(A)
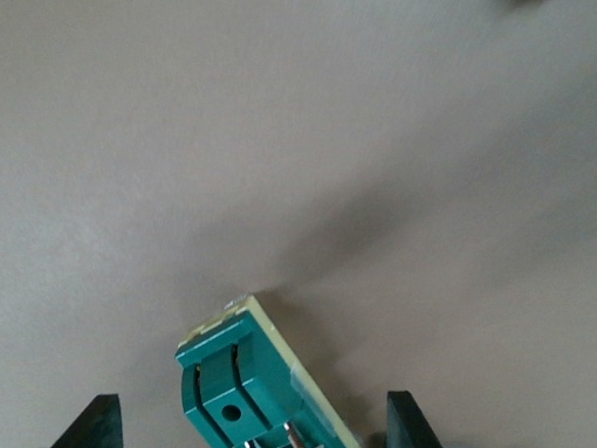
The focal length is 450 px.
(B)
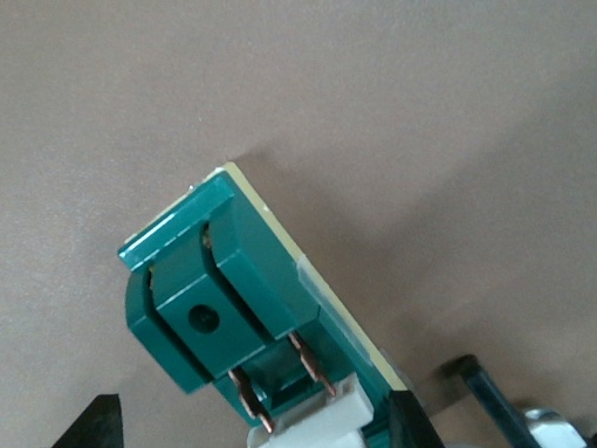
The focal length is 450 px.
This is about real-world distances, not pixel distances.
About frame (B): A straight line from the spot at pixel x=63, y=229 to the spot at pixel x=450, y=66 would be 14.6 cm long.
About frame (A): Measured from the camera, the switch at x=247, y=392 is 19.8 cm away.
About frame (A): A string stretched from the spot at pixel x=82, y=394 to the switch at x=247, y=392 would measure 12.1 cm.
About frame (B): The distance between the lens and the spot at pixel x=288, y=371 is 13.8 cm.
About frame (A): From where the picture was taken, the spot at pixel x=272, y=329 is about 23.0 cm away.
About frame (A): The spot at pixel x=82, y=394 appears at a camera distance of 25.6 cm.
